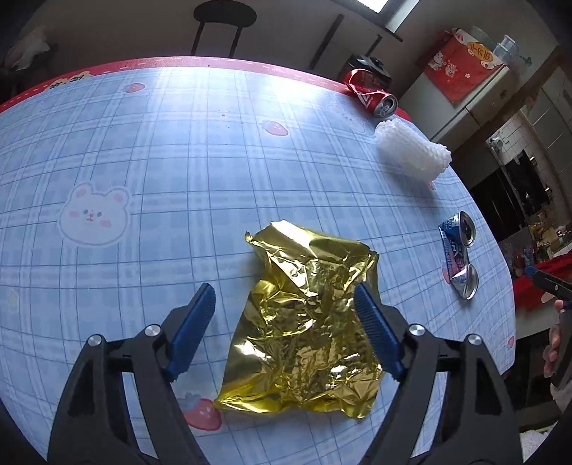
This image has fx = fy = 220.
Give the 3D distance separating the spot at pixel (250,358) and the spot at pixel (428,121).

They're about 172.8 cm apart.

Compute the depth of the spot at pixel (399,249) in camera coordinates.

Estimated at 20.7 cm.

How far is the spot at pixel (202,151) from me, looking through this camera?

It's 16.9 cm away.

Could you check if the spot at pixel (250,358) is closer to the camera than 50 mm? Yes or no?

No

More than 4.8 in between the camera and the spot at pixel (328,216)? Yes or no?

Yes

